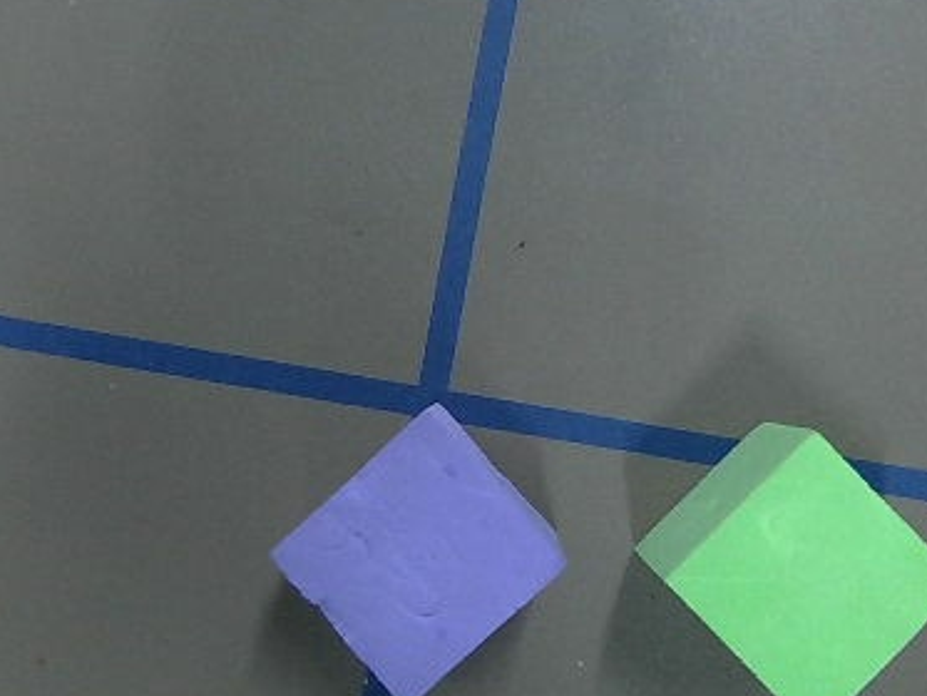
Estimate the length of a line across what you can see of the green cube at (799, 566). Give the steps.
Actual span ≈ 5.8 cm
Edges: (726, 640), (874, 492)
Span in the image = √((874 - 726)² + (640 - 492)²) = 209 px
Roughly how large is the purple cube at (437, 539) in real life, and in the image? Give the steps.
Actual span ≈ 6.1 cm
Edges: (339, 628), (504, 480)
Span in the image = √((504 - 339)² + (628 - 480)²) = 222 px
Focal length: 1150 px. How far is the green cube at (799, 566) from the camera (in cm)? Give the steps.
Depth = focal length × actual span / span in the image = 1150 × 5.8 / 209 = 31.9 cm
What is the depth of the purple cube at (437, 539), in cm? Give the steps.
Depth = focal length × actual span / span in the image = 1150 × 6.1 / 222 = 31.6 cm
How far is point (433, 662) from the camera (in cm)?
31.7
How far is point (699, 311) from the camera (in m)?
0.381
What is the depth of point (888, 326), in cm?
38.2
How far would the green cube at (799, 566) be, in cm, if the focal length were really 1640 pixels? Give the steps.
Depth = focal length × actual span / span in the image = 1640 × 5.8 / 209 = 45.5 cm
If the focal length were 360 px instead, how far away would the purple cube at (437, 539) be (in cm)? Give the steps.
Depth = focal length × actual span / span in the image = 360 × 6.1 / 222 = 9.9 cm
